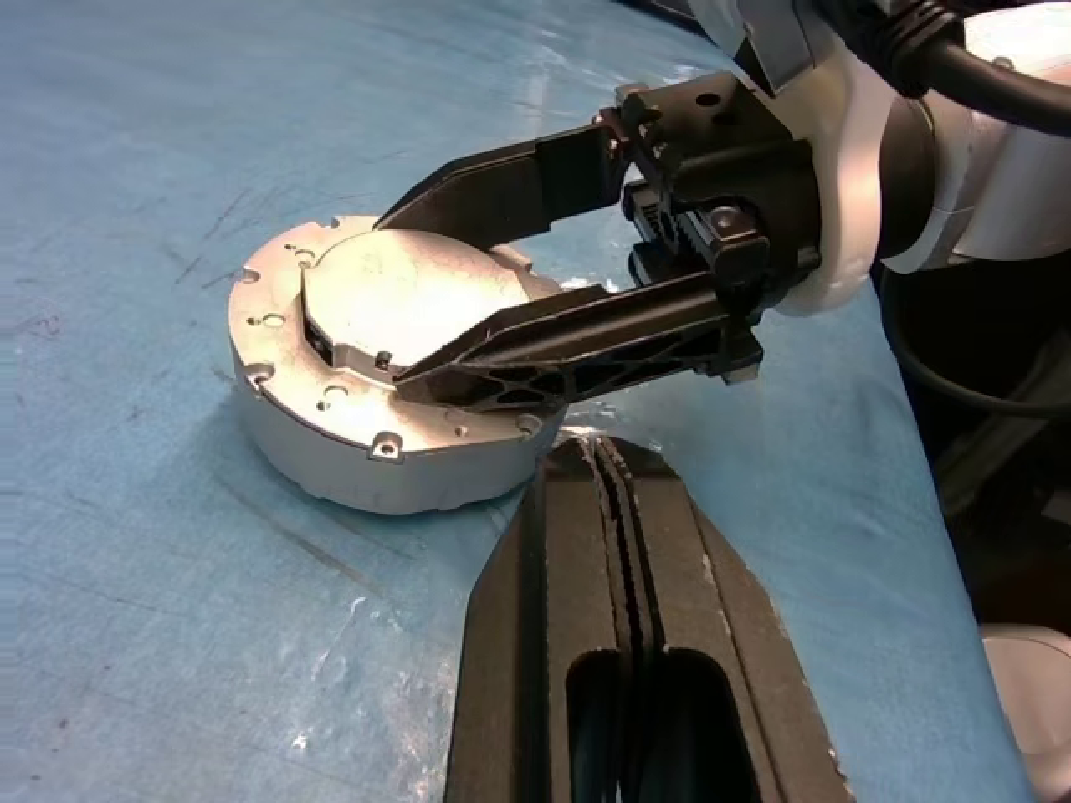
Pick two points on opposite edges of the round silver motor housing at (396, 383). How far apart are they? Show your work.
Real span ≈ 7.6 cm
Edge pixels: (390, 231), (402, 512)
Span in pixels = √((402 - 390)² + (512 - 231)²) = 281 px
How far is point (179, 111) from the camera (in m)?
0.322
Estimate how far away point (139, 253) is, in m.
0.233
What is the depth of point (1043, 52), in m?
0.137
